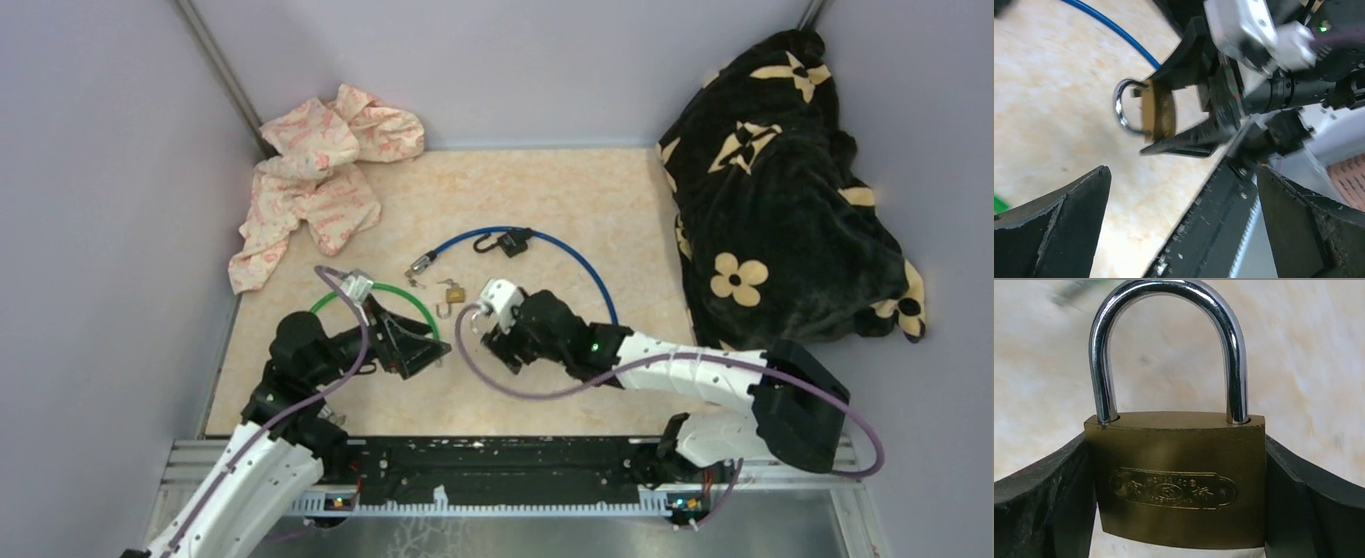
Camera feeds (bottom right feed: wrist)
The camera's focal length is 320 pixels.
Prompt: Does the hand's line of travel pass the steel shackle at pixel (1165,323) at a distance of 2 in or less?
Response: Yep.

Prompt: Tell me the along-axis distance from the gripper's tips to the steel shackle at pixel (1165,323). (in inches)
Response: Approximately 5 in.

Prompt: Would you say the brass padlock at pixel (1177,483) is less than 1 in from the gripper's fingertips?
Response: Nope.

